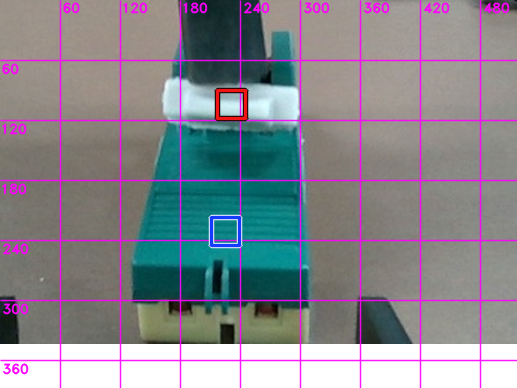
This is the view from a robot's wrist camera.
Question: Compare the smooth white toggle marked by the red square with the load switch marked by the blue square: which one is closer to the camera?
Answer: load switch

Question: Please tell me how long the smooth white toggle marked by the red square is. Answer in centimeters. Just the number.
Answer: 4.2

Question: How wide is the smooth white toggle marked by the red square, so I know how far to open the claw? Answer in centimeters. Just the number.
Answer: 1.3

